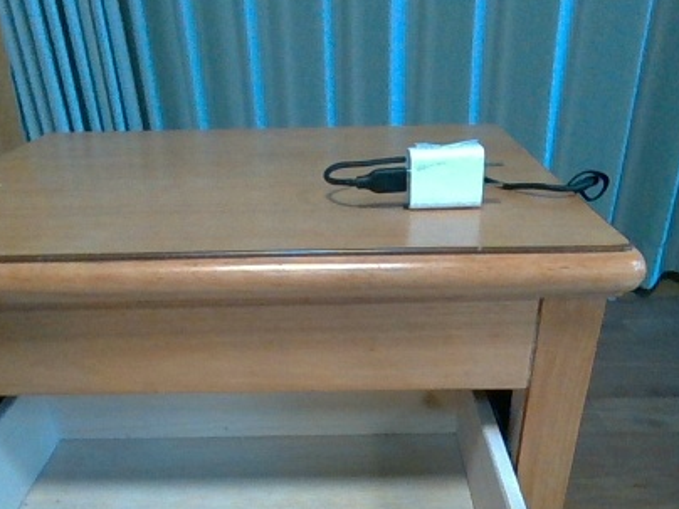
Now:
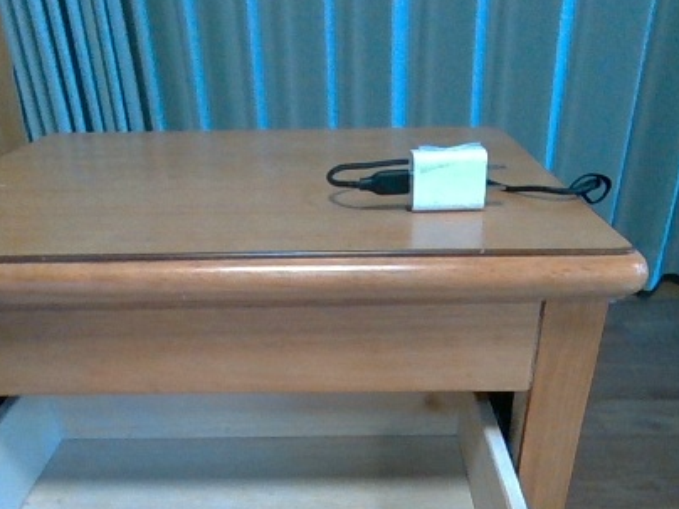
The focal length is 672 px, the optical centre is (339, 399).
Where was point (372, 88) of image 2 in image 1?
[370, 87]
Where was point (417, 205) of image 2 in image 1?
[414, 203]
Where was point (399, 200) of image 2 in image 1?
[396, 198]
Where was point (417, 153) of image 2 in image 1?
[414, 151]
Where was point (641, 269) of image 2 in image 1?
[639, 266]
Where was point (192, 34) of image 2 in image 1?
[190, 34]
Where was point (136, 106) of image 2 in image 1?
[135, 107]
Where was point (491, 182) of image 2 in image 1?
[488, 179]
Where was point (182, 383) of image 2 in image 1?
[179, 383]
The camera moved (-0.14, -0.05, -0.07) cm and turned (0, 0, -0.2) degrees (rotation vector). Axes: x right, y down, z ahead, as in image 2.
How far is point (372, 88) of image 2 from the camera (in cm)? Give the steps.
In image 1: (370, 87)
Lens distortion: small
With the camera's turn undone = (370, 87) rotated by (0, 0, 0.2) degrees = (371, 87)
Disparity in x = 371 - 372 = -1 px, too small to triangulate
Estimated depth ≈ 141.5 cm
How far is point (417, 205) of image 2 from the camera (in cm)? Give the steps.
In image 1: (414, 203)
Lens distortion: small
With the camera's turn undone = (414, 203) rotated by (0, 0, 0.2) degrees = (415, 203)
Disparity in x = 415 - 417 = -2 px, too small to triangulate
Estimated depth ≈ 43.2 cm
